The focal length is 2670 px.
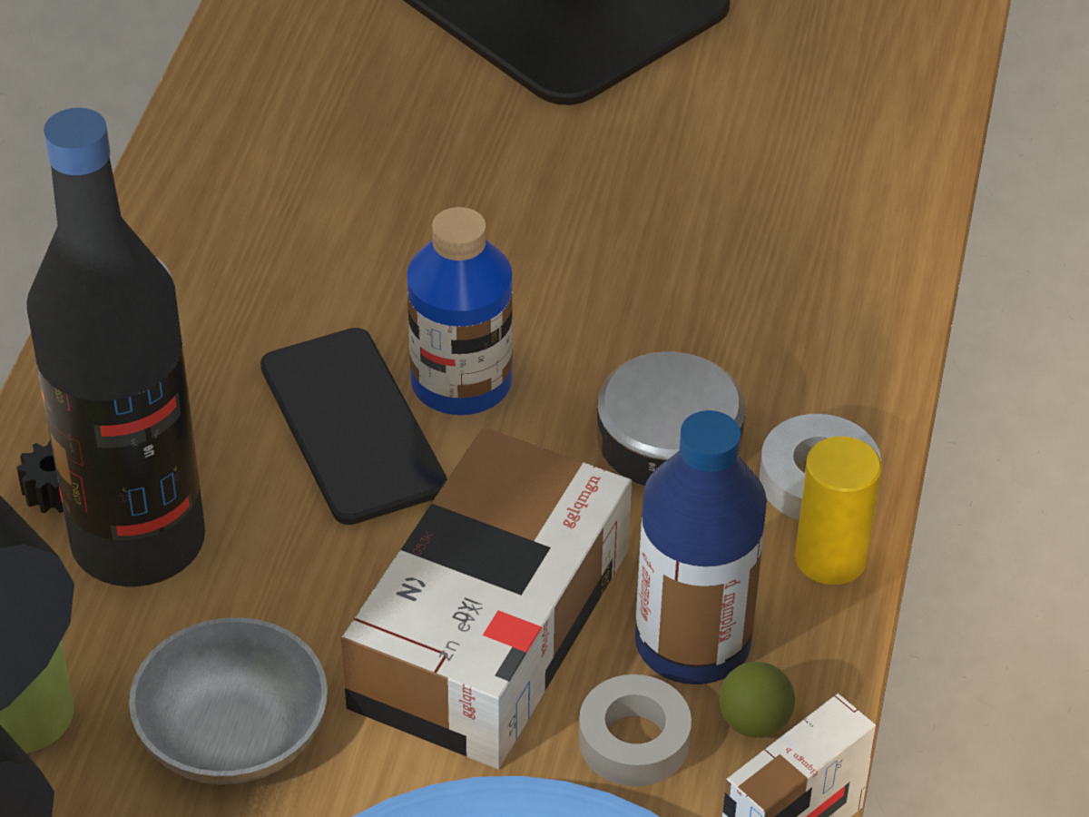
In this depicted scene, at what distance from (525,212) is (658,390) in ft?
0.675

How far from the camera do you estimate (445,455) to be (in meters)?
1.549

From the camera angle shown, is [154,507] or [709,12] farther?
[709,12]

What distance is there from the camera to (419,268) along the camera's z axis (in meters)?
1.517

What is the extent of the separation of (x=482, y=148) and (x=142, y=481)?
413mm

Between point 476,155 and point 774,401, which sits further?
point 476,155

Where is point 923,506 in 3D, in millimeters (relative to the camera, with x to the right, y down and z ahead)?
(387, 101, 2734)

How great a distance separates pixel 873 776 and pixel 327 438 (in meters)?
1.102

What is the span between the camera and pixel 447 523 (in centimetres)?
143.1

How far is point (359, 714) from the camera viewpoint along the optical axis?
142.1 cm

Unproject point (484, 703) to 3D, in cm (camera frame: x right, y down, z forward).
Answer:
(-3.1, 15.0, 136.1)

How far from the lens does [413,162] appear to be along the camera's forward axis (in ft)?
5.648

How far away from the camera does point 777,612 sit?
4.829 feet

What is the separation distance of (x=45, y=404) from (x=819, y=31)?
66.3 centimetres

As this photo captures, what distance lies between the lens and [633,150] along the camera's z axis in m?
1.733

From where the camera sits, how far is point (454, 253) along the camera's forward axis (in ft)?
4.908

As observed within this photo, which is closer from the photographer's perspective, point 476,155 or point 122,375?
point 122,375
